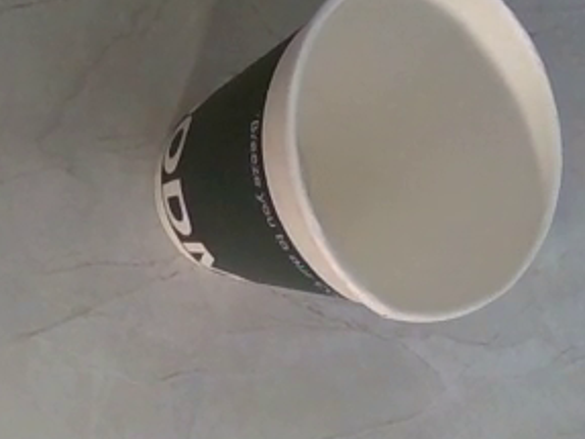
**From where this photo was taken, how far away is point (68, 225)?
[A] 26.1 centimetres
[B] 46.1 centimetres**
A

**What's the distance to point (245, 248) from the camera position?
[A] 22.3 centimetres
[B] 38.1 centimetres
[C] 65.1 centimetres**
A

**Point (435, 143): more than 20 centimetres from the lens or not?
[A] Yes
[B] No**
A

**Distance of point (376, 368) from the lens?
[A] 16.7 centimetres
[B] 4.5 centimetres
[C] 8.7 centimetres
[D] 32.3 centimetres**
D

